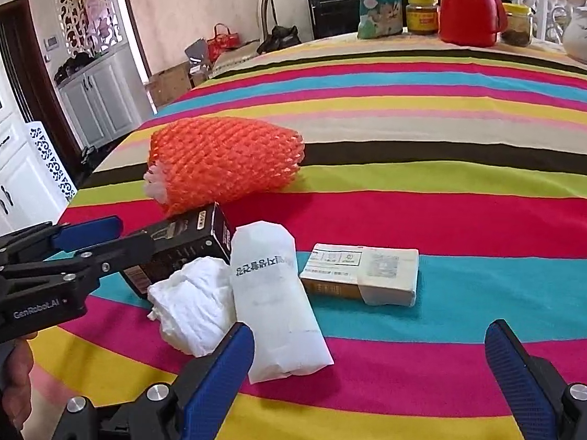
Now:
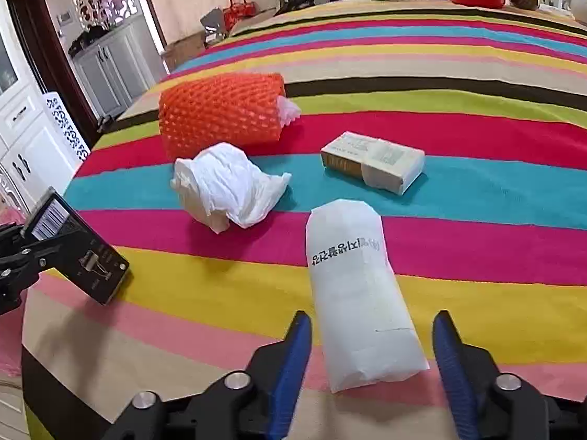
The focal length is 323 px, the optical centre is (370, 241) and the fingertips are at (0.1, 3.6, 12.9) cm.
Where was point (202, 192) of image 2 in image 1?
[188, 338]
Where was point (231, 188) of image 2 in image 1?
[219, 324]
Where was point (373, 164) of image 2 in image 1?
[372, 282]
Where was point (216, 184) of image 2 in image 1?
[202, 325]
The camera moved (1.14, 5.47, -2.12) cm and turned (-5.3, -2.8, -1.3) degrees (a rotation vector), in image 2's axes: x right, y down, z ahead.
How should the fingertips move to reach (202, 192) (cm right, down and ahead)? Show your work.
In image 1: (188, 338)
Lens distortion: too large to triangulate
Depth by eye: about 16.3 cm
Right of the camera: about -9.5 cm
Down from the camera: about -2.8 cm
Offset = (right, down, depth) - fingertips = (-9.5, -2.8, 16.3) - (0.1, 3.6, 12.9) = (-9.6, -6.4, 3.4) cm
Between the fingers? no
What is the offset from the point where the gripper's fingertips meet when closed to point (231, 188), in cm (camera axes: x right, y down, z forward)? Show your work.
In image 1: (219, 324)
Lens distortion: too large to triangulate
Depth by eye: about 18.0 cm
Right of the camera: about -8.4 cm
Down from the camera: about -3.2 cm
Offset = (right, down, depth) - fingertips = (-8.4, -3.2, 18.0) - (0.1, 3.6, 12.9) = (-8.5, -6.8, 5.1) cm
Between the fingers? no
